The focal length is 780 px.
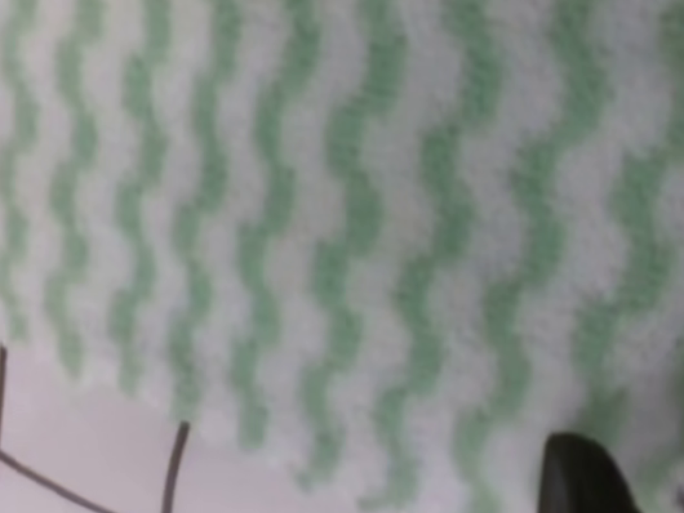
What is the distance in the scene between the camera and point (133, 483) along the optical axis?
187 millimetres

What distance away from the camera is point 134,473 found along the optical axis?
0.606ft

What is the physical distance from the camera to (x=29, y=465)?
198 mm

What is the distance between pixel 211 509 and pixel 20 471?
5.8 cm

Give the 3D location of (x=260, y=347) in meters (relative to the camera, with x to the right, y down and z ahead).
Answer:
(-0.016, 0.018, 0.154)

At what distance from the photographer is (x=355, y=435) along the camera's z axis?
5.98 inches

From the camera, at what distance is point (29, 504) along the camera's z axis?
20.2 centimetres

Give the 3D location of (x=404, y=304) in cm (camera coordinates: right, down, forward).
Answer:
(1.1, 0.9, 14.1)

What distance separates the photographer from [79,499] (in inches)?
7.70

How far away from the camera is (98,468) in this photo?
0.189m

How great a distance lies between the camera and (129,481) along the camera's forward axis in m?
0.187

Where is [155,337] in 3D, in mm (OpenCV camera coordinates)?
(-38, 16, 159)

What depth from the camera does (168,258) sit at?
0.153m
